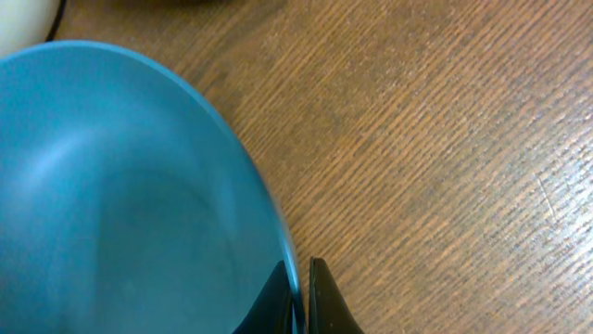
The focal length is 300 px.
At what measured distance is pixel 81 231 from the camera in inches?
5.59

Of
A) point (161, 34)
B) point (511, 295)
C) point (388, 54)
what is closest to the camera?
point (511, 295)

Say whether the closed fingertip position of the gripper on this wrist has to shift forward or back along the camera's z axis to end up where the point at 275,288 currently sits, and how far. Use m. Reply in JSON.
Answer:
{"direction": "back", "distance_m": 0.021}

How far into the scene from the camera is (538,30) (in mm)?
109

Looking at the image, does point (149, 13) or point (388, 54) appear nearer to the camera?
point (388, 54)

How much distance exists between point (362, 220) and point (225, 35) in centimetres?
11.0

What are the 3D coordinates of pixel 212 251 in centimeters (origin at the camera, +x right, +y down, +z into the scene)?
(-3.4, 3.6, 12.4)

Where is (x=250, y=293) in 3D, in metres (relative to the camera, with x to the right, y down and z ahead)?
(-0.017, 0.050, 0.117)

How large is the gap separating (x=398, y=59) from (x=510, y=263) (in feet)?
0.282

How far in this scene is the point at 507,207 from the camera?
10.6 cm

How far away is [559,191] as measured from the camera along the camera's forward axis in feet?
0.334

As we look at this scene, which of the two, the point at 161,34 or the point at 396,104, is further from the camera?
the point at 161,34

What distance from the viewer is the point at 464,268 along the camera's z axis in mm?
108

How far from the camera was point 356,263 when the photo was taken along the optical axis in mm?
119

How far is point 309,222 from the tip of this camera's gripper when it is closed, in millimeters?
34

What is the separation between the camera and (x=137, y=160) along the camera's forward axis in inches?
5.11

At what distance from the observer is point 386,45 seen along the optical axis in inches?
4.91

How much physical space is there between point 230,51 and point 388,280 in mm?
125

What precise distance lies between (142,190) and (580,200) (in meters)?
0.167

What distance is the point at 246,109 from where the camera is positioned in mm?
141

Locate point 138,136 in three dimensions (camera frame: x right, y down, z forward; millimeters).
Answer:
(-65, -12, 126)

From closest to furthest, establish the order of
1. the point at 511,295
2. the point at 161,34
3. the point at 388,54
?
the point at 511,295, the point at 388,54, the point at 161,34

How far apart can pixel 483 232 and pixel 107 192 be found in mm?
158

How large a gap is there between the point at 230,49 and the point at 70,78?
0.224ft

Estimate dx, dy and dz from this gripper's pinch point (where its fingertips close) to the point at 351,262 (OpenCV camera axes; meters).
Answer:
(0.023, 0.003, 0.025)

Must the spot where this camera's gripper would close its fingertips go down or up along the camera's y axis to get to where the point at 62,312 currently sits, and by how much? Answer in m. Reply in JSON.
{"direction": "down", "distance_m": 0.034}
